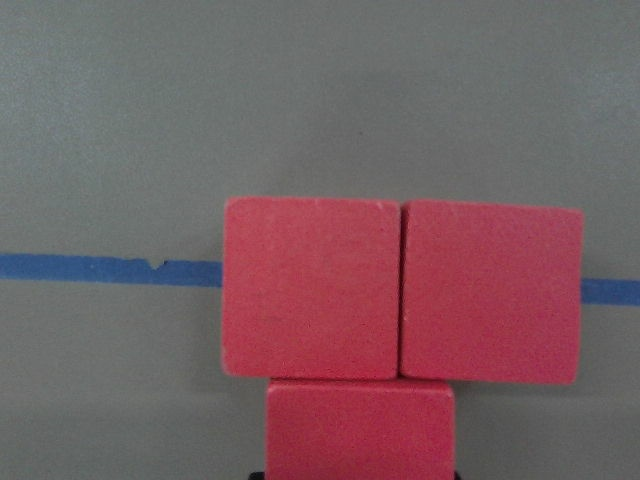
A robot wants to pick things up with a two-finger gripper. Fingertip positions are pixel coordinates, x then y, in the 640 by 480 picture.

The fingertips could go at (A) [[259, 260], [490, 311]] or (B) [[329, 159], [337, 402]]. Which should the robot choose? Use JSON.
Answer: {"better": "B", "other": "too_narrow"}

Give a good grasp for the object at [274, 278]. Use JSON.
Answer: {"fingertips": [[382, 397], [387, 175]]}

